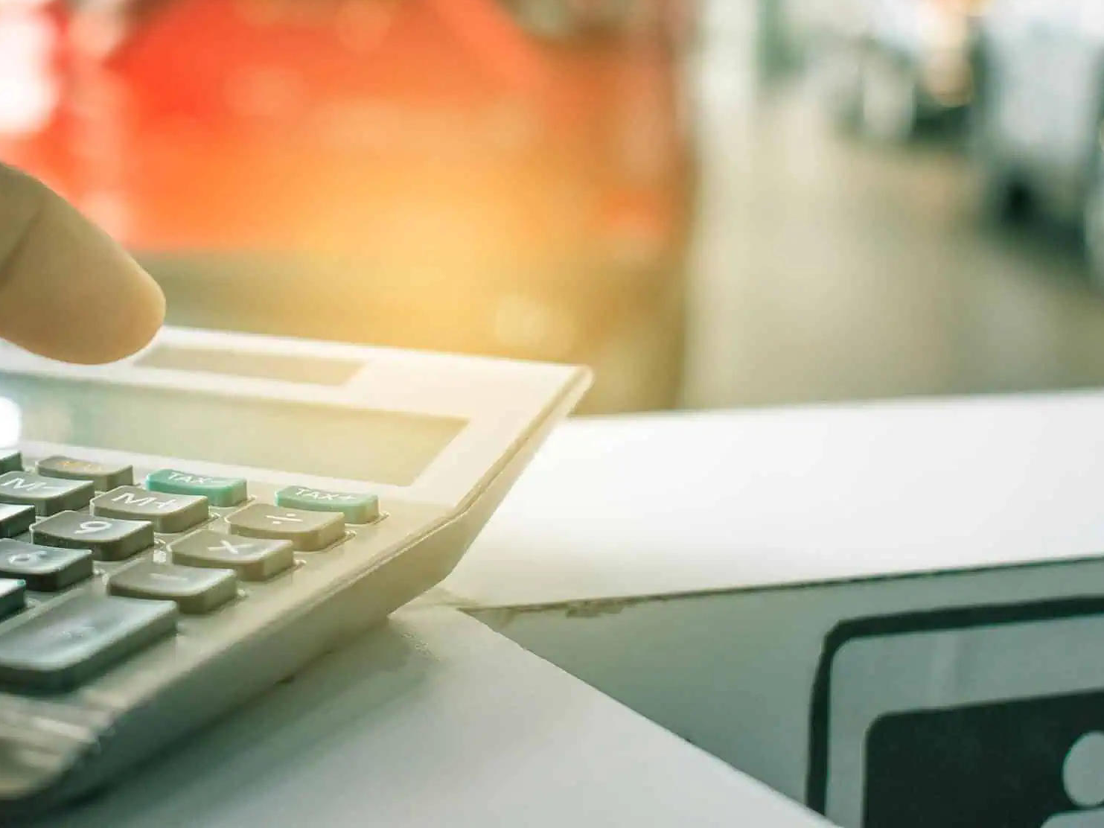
In this image, the depth of the gray number key at (68,642) is roughly 32.6cm.
The range from the camera to the green key at (330,502) is 38.1cm.
